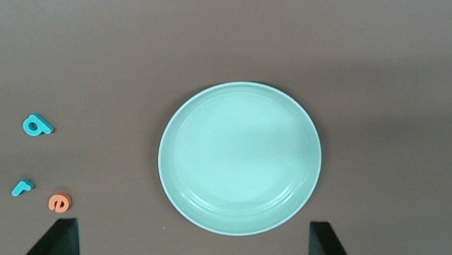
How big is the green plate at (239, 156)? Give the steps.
Physical size ≈ 19.8 cm
Edge pixels: (158, 158), (320, 158)
Size in the image = 320 - 158 = 162 px
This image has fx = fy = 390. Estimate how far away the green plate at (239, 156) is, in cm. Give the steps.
Depth = focal length × physical size / size in the image = 390 × 19.8 / 162 = 47.7 cm
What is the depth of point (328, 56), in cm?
47.5
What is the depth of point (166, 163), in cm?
48.1
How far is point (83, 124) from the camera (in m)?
0.488
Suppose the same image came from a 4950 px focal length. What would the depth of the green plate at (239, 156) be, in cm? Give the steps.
Depth = focal length × physical size / size in the image = 4950 × 19.8 / 162 = 605.0 cm
